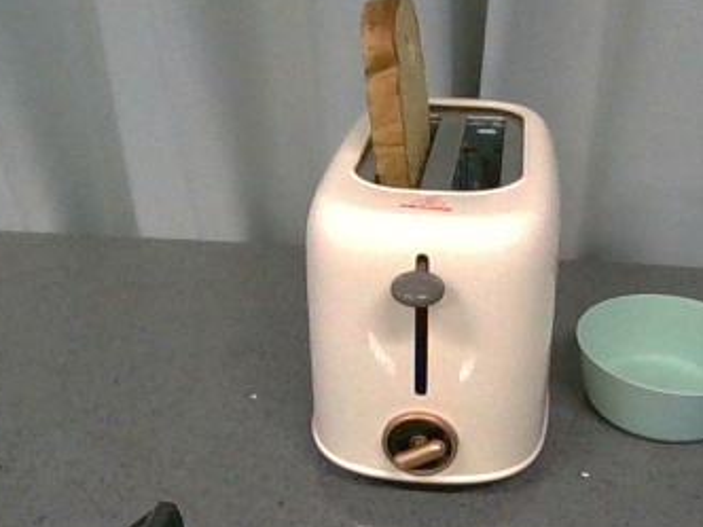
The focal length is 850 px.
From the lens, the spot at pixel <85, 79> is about 740 mm away.
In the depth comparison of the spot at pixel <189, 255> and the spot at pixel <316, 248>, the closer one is the spot at pixel <316, 248>.
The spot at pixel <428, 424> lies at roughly 419 mm from the camera.
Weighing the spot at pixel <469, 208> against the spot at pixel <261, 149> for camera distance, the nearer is the spot at pixel <469, 208>.
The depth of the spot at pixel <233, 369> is 584 mm.
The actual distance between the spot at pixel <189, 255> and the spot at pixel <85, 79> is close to 164 mm.
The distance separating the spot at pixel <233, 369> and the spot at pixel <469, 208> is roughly 249 mm.
